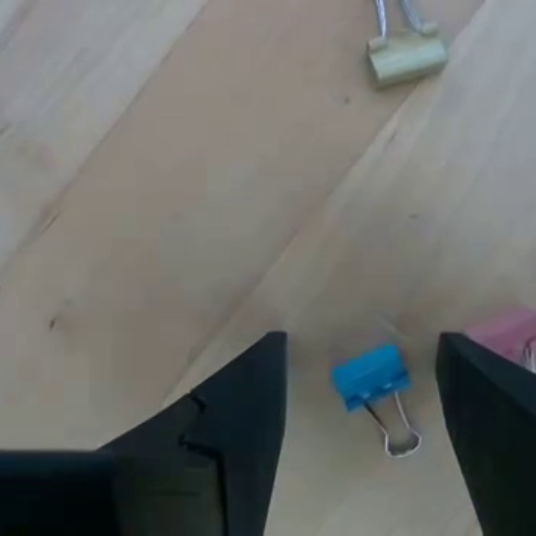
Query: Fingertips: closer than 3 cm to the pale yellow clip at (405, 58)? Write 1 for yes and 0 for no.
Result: 0
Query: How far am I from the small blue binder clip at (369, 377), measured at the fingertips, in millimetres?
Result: Approximately 13 mm.
